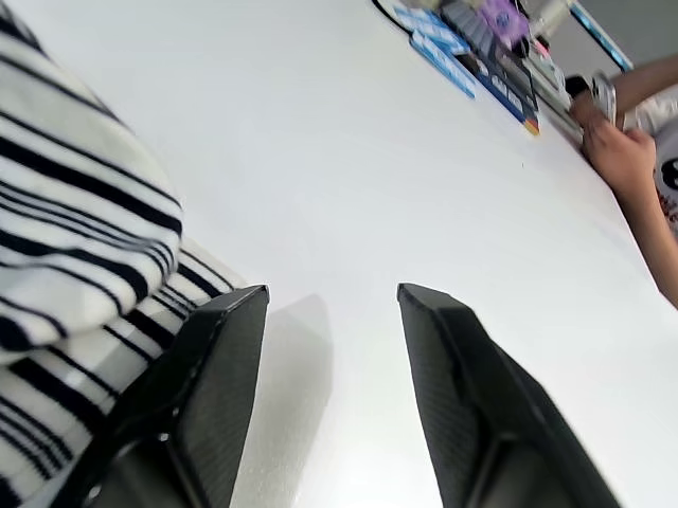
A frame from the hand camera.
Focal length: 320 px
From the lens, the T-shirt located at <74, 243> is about 8.6 cm away.
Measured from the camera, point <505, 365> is 6.1 cm away.
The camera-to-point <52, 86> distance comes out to 10.7 cm.
